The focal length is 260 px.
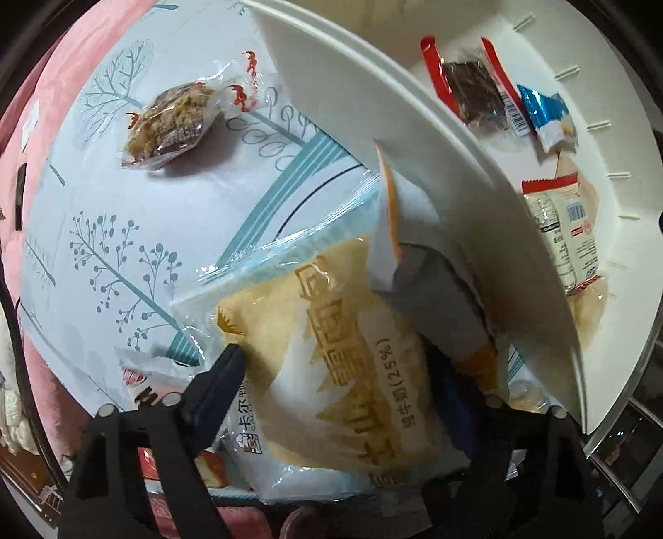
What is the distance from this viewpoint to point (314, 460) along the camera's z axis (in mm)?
91

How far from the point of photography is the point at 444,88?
93mm

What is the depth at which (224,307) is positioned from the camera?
98mm

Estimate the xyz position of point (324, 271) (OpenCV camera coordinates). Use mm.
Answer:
(-2, -3, 91)

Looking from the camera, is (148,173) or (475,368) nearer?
(475,368)

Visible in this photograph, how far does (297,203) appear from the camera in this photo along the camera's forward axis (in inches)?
4.45

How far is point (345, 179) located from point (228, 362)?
9.3 centimetres

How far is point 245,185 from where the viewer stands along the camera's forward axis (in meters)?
0.109

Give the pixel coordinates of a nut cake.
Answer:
(174, 125)

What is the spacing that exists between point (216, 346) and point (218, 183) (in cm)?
7.9

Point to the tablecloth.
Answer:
(104, 232)

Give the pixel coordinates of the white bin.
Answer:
(622, 232)

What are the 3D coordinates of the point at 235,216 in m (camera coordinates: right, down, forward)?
(-0.045, -0.030, 0.112)

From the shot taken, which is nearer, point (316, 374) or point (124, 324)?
point (316, 374)

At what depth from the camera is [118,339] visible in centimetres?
12.2

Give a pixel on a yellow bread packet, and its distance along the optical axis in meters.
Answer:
(332, 373), 0.085 meters

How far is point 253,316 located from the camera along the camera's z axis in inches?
3.71

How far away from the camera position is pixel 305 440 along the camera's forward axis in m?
0.091

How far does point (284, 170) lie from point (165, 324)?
0.346 ft

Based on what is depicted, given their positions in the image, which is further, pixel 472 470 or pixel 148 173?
pixel 148 173

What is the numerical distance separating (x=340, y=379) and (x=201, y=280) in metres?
0.083
